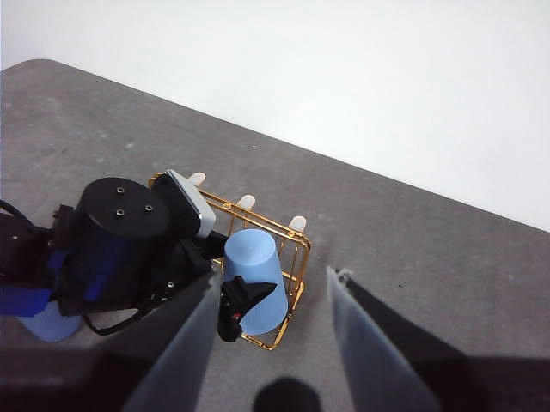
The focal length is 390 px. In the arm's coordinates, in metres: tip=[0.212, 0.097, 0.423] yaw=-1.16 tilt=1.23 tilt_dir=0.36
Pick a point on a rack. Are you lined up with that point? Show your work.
Rack: pixel (289, 236)
Where the gripper would land if lowered vertically: below the picture
Offset right in the picture: about 0.050 m
Offset up in the picture: about 0.266 m
Picture right, in the arm's axes = (cos(yaw), sin(yaw)) = (cos(-1.16), sin(-1.16)) = (0.399, -0.917)
Picture up, in the arm's axes = (-sin(yaw), cos(yaw)) = (0.917, 0.399)
Move = offset right * picture right + offset up * picture up = 0.050 * (0.399, -0.917) + 0.266 * (0.917, 0.399) = (0.264, 0.060) m
Goal = tip + move = (0.212, 0.097) + (0.264, 0.060) = (0.476, 0.157) m
Distance to move = sqrt(0.264^2 + 0.060^2) = 0.271 m
Lined up (within 0.02 m)? 0.271 >= 0.02, so no
